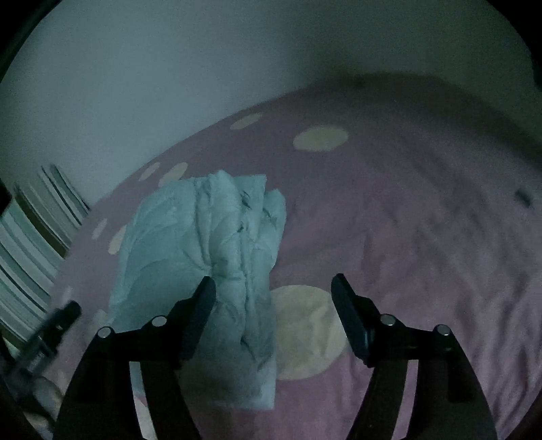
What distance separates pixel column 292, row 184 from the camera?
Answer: 29.7 cm
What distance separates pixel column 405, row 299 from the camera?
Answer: 14.6 cm
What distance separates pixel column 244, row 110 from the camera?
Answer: 64.8 cm
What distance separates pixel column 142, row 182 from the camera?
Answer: 59.2 cm
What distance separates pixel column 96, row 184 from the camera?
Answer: 76.5 cm
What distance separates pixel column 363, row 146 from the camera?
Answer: 30.0 cm
